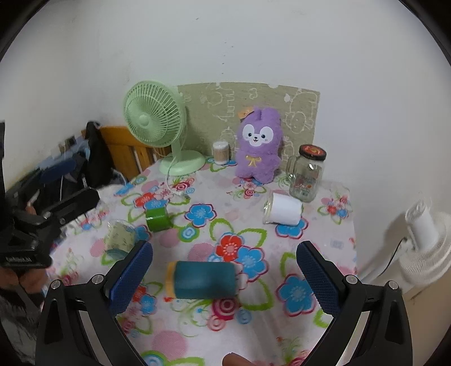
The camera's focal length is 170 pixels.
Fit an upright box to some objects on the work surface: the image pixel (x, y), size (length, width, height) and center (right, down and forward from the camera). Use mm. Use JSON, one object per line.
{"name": "teal cylinder", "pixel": [185, 279], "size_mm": [107, 55, 58], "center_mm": [-38, 163, 246]}
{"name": "white cylindrical container", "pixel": [283, 209], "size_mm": [81, 41, 67], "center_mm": [125, 67, 364]}
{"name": "green tape roll", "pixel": [157, 219], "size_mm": [54, 32, 48], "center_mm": [-151, 87, 371]}

